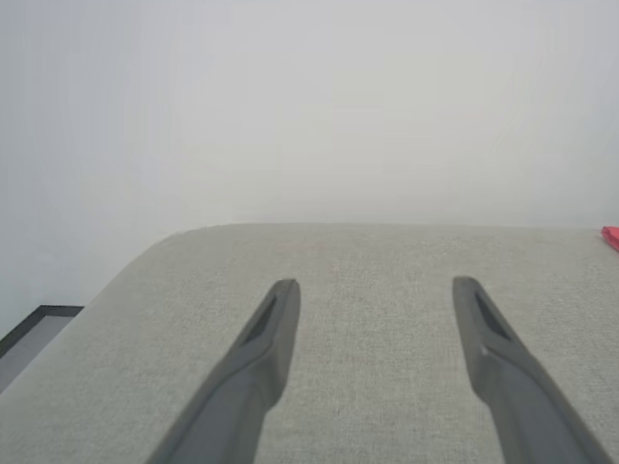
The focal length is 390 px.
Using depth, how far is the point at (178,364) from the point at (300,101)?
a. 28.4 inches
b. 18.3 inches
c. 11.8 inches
b. 18.3 inches

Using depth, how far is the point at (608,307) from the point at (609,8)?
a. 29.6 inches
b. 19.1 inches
b. 19.1 inches

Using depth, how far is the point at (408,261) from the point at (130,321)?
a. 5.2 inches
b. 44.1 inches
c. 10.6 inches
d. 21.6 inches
c. 10.6 inches

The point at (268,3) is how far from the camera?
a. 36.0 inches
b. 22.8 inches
b. 22.8 inches

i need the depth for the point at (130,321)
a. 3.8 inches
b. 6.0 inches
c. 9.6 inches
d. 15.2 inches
d. 15.2 inches

